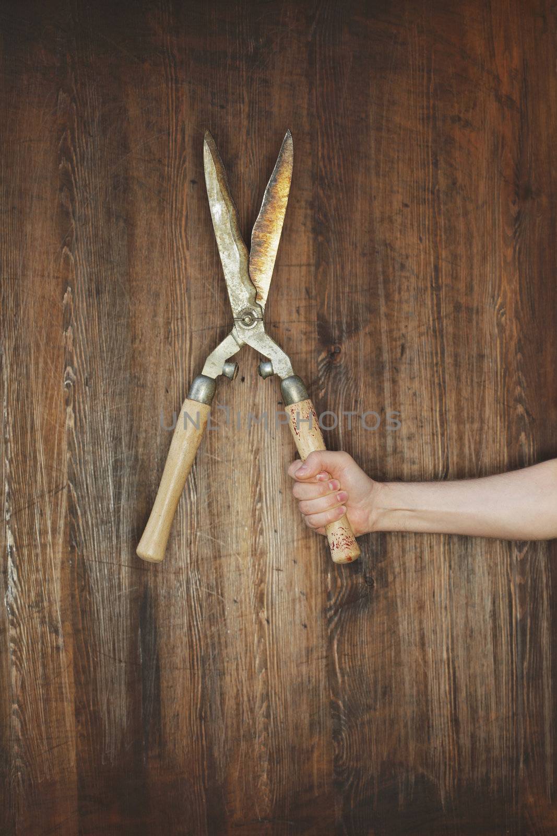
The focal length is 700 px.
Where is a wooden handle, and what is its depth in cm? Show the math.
Pixel: (174, 478)
Opposite edges: (149, 560), (197, 401)
Size in pixels = √((197 − 149)² + (560 − 401)²) = 166 px
Real size ≈ 18.1 cm
Distance = focal length × real size ÷ size in pixels = 700 × 18.1 ÷ 166 = 76.3 cm
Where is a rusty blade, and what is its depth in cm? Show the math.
Pixel: (226, 229)
Opposite edges: (206, 130), (243, 308)
Size in pixels = √((243 − 206)² + (308 − 130)²) = 182 px
Real size ≈ 20.3 cm
Distance = focal length × real size ÷ size in pixels = 700 × 20.3 ÷ 182 = 78.1 cm
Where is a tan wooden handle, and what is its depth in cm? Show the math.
Pixel: (306, 446)
Opposite edges: (298, 403), (348, 562)
Size in pixels = √((348 − 298)² + (562 − 403)²) = 167 px
Real size ≈ 18.2 cm
Distance = focal length × real size ÷ size in pixels = 700 × 18.2 ÷ 167 = 76.3 cm
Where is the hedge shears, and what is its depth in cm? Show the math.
Pixel: (250, 334)
Opposite edges: (160, 558), (287, 134)
Size in pixels = √((287 − 160)² + (558 − 134)²) = 443 px
Real size ≈ 49.1 cm
Distance = focal length × real size ÷ size in pixels = 700 × 49.1 ÷ 443 = 77.6 cm
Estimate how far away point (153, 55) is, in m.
0.837
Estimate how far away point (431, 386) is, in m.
0.869
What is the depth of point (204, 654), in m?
0.840
